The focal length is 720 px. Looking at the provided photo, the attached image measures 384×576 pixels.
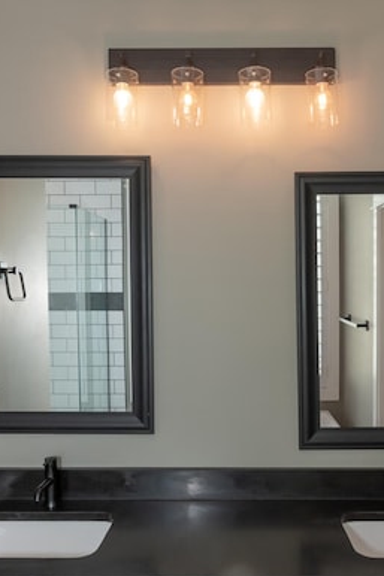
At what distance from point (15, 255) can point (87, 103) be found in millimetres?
560

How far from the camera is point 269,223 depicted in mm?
2417

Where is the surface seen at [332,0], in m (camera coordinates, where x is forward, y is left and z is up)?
(2.41, -0.46, 0.94)

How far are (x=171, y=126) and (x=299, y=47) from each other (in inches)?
19.5

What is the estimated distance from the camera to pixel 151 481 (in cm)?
240

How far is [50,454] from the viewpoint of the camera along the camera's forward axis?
96.3 inches

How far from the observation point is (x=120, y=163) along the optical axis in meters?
2.42

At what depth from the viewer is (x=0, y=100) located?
97.2 inches

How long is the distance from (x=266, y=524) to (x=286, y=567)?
1.14ft

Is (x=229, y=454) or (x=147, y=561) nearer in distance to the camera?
(x=147, y=561)

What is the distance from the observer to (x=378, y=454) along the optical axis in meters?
2.39

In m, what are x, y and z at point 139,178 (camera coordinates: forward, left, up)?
(2.42, 0.17, 0.36)

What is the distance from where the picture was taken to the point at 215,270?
2430 millimetres

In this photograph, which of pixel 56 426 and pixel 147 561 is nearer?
pixel 147 561

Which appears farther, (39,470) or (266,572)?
(39,470)

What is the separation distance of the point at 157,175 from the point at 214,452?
950 mm

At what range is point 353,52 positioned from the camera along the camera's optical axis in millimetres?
2409

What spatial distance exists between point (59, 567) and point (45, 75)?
5.11ft

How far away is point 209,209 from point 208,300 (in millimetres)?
304

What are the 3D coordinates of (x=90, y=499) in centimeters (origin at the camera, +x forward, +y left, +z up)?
(241, 34, -71)

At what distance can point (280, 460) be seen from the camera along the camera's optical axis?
240 centimetres
